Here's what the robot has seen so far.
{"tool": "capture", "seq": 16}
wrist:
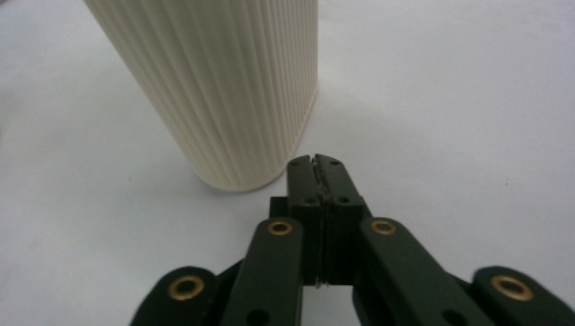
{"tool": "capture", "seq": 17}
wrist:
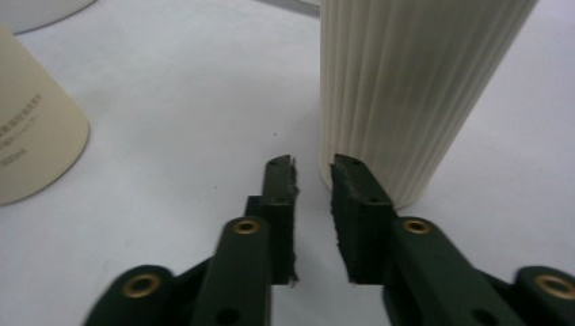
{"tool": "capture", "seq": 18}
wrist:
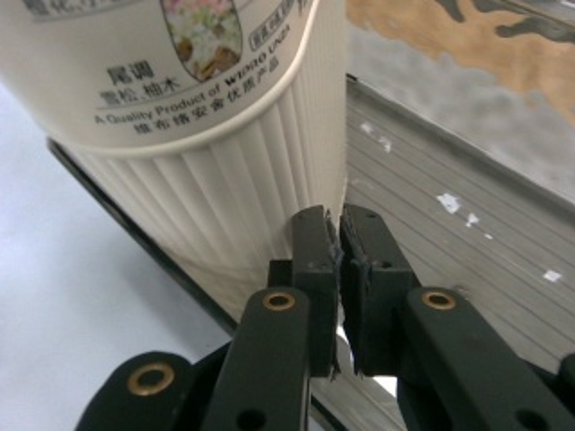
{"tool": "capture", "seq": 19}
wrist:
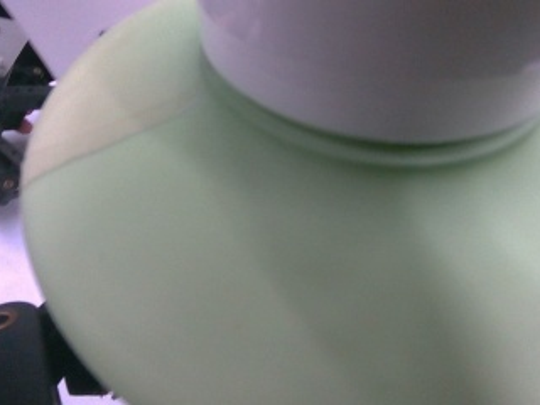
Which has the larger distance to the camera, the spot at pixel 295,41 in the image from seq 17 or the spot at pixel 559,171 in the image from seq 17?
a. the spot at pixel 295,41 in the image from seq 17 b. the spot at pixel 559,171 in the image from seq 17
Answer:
a
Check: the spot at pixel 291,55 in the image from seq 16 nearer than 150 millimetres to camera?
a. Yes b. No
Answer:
a
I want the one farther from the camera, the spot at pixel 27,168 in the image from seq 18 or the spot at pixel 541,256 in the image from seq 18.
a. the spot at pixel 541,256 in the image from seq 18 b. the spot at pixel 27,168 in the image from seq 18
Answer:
b
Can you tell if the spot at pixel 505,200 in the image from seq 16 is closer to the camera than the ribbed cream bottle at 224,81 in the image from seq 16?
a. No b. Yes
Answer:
a
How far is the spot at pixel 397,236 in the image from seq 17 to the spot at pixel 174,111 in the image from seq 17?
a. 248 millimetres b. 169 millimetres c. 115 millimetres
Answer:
b
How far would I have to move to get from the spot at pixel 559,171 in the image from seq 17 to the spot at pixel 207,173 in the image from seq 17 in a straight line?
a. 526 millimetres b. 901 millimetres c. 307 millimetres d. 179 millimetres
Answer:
d
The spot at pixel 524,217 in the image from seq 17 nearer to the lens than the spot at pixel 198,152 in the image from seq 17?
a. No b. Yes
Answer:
b
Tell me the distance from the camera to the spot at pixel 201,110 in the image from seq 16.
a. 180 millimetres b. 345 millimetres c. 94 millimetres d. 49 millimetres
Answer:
c
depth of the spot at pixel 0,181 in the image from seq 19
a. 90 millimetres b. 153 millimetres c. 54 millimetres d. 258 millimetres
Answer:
d
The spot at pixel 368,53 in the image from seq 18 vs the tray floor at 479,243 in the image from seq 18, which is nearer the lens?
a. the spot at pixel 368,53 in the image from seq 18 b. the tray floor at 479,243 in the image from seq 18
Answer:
b
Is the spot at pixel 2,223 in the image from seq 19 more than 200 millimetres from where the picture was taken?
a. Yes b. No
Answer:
a
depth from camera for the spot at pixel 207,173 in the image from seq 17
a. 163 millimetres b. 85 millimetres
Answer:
a
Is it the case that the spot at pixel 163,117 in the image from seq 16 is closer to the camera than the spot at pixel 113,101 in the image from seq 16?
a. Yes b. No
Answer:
a
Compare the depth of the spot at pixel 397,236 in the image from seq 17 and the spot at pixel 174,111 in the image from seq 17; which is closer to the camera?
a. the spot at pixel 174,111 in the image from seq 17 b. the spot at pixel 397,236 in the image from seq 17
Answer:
b
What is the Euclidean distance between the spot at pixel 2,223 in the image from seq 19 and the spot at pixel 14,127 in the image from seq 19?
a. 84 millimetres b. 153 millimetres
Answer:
a
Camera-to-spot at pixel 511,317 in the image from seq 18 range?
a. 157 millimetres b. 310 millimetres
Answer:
a
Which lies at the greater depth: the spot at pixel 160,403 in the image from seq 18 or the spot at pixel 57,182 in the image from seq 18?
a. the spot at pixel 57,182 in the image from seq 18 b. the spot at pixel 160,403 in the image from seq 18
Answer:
a
